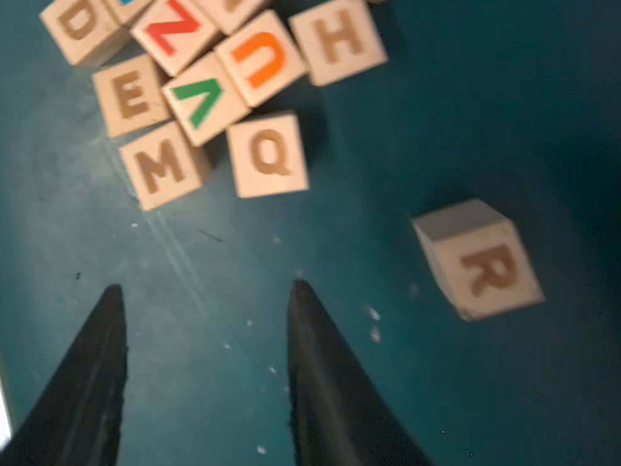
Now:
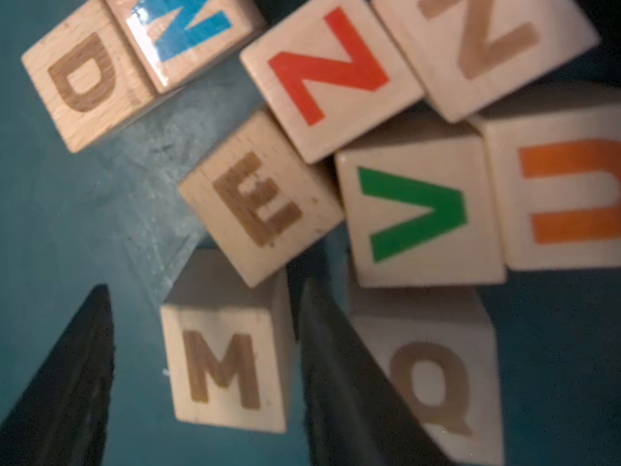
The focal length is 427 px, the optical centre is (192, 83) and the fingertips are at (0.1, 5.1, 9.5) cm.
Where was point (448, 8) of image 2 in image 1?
out of view
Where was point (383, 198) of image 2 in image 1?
[185, 98]
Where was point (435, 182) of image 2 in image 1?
[204, 79]
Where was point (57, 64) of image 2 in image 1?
[63, 14]
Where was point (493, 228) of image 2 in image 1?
[235, 90]
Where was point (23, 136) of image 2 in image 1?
[30, 81]
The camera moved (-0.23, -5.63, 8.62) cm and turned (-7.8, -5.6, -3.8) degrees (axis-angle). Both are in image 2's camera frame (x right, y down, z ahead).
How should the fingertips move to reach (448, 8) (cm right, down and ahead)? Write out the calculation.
In image 1: out of view, so can't triangulate
Depth by eye ≈ 8.7 cm
Right of the camera = (x − centre x) × depth / focal length = (448 − 192) × 8.7 / 427 = 5.2 cm
Down from the camera = (y − centre y) × depth / focal length = (8 − 83) × 8.7 / 427 = -1.5 cm
Offset = (right, down, depth) − fingertips = (5.2, -1.5, 8.7) − (0.1, 5.1, 9.5) = (5.1, -6.6, -0.8) cm
If I closed now, would that point be between the fingertips? no
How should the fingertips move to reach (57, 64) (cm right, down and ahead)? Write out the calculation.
In image 1: (63, 14)
Lens distortion: small
Corrected for the turn = (63, 14) rotated by (7.8, 5.6, 3.8) degrees = (111, -52)
Parallax in y = -52 − 64 = -116 px
Pixels from centre = -52 − 83 = -135 px
Depth = (focal length × move down − pixels from centre × move ahead) / parallax = (427 × (-5.63) − (-135) × 8.62) / (-116) = (-2404.01 − (-1163.7)) / (-116) = -1240.31 / (-116) = 10.7 cm
Right of the camera = (x − centre x) × depth / focal length = (57 − 192) × 10.7 / 427 = -3.4 cm
Down from the camera = (y − centre y) × depth / focal length = (64 − 83) × 10.7 / 427 = -0.5 cm
Offset = (right, down, depth) − fingertips = (-3.4, -0.5, 10.7) − (0.1, 5.1, 9.5) = (-3.5, -5.6, 1.2) cm
If I closed now, would that point be between the fingertips? no
